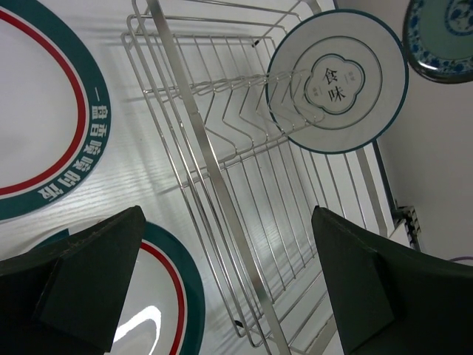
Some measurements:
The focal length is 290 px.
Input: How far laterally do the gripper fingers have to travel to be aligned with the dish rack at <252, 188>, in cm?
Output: right by 3 centimetres
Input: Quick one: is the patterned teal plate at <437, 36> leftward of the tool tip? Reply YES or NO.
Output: NO
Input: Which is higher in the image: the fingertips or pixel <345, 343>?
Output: the fingertips
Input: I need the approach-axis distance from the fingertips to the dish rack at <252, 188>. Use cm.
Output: 18 centimetres
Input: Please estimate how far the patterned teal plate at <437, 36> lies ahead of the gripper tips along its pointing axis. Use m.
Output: 0.25 metres
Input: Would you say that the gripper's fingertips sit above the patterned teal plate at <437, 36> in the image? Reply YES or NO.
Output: NO
